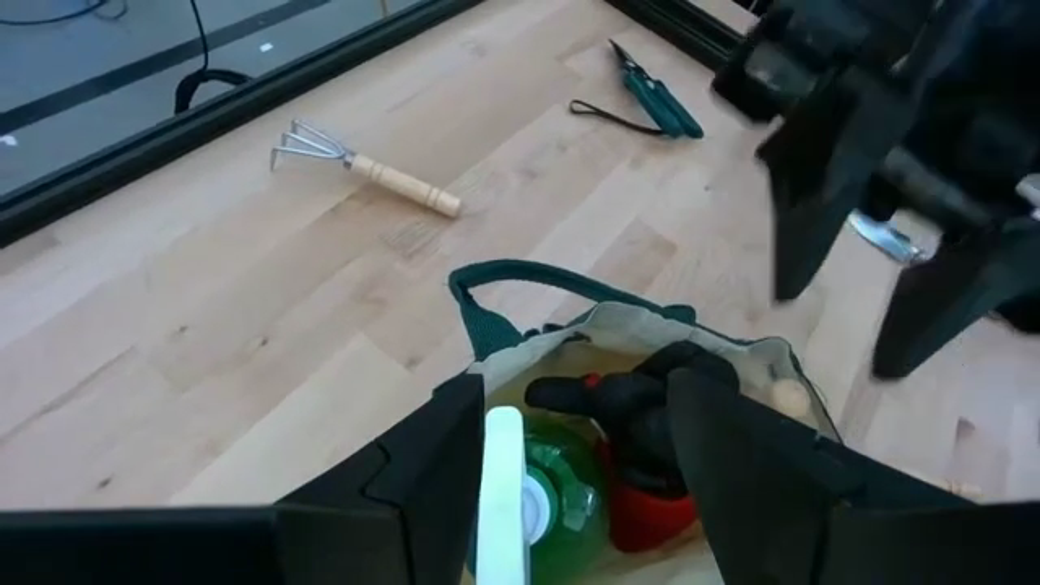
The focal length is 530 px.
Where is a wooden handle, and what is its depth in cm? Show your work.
Pixel: (402, 184)
Edges: (352, 161), (459, 210)
Span in the image = sqrt((459 - 352)^2 + (210 - 161)^2) = 118 px
Physical span: about 9.3 cm
Distance = focal length * physical span / span in the image = 530 * 9.3 / 118 = 41.8 cm
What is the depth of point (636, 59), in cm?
63.0
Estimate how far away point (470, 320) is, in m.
0.233
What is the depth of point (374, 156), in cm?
45.7
